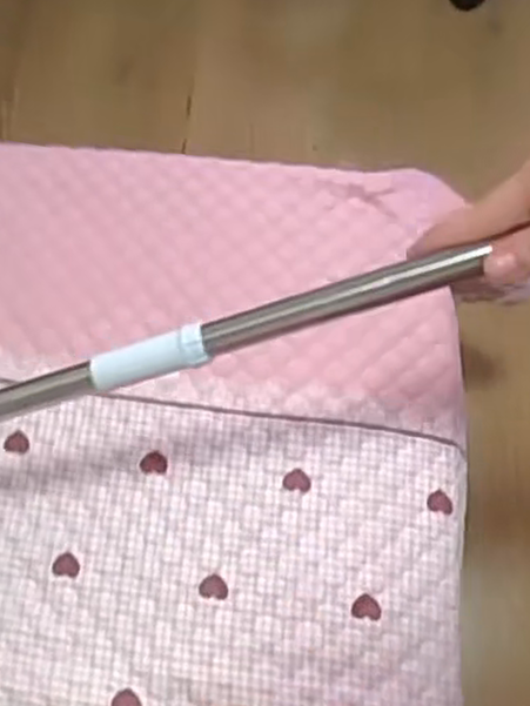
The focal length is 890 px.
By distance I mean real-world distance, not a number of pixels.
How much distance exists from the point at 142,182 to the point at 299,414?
243mm

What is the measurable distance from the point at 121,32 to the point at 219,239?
0.953 metres

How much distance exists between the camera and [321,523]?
633mm

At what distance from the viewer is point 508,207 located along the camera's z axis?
1.390 feet

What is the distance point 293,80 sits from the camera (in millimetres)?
1534

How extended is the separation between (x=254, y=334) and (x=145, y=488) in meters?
0.220

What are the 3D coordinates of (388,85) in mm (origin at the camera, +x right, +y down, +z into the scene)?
(217, -472, 1549)

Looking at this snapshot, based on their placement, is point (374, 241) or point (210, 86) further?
point (210, 86)

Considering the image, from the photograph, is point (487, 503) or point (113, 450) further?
point (487, 503)

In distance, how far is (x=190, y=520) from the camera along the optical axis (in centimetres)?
63.1

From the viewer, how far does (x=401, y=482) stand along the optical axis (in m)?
0.652

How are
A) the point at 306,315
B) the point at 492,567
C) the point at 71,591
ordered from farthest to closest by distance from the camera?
the point at 492,567, the point at 71,591, the point at 306,315

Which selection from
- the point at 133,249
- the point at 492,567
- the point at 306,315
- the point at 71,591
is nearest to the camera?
the point at 306,315

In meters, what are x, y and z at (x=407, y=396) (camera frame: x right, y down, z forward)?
(0.106, 0.032, 0.679)

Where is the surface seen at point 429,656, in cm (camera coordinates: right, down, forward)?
(10.8, 20.0, 61.3)

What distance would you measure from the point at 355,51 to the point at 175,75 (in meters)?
0.320

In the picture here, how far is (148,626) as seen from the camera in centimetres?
60.4

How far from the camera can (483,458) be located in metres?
1.334

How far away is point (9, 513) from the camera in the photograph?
631 mm

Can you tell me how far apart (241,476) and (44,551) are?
148mm

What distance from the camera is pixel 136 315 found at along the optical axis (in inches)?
26.75

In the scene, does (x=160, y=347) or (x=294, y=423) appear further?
(x=294, y=423)

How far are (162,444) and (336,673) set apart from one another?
0.632 ft
